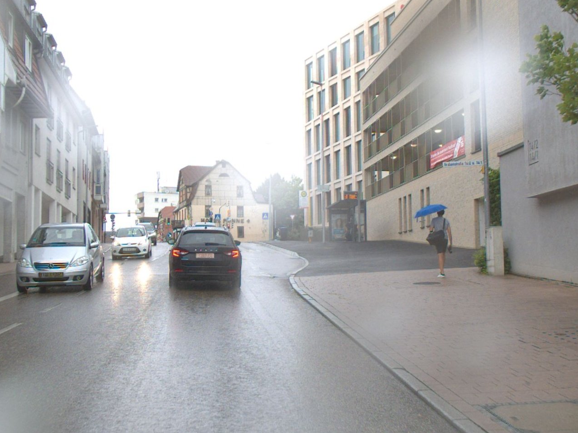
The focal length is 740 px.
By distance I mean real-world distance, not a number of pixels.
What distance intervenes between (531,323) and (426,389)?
14.1ft

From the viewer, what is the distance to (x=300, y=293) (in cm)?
1674

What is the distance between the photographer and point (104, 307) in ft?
44.7

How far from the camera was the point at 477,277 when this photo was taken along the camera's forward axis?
1821cm

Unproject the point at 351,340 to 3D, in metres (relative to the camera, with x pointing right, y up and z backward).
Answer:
(0.85, -1.61, -10.13)

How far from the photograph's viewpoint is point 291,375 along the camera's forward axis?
7523 mm

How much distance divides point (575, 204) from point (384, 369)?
998 centimetres

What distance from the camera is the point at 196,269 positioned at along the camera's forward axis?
1685cm

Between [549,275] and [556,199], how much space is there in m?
1.71

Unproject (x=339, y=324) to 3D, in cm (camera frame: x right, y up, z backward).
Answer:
(80, -163, -1168)

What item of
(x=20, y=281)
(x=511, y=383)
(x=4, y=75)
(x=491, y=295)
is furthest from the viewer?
(x=4, y=75)

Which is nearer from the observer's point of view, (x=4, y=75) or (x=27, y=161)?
(x=4, y=75)

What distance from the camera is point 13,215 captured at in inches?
1159

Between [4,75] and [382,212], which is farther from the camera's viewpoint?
[382,212]

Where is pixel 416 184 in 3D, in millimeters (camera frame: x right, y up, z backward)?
(7667, 1835, -45033)

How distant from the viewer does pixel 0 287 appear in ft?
60.9

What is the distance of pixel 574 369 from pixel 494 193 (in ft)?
45.6

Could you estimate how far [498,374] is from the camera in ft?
24.5

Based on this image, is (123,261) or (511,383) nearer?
(511,383)

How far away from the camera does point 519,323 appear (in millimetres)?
10605

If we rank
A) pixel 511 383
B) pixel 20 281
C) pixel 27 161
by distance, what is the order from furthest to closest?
1. pixel 27 161
2. pixel 20 281
3. pixel 511 383

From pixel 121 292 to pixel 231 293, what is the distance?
254cm

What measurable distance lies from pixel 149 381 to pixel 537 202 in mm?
13496
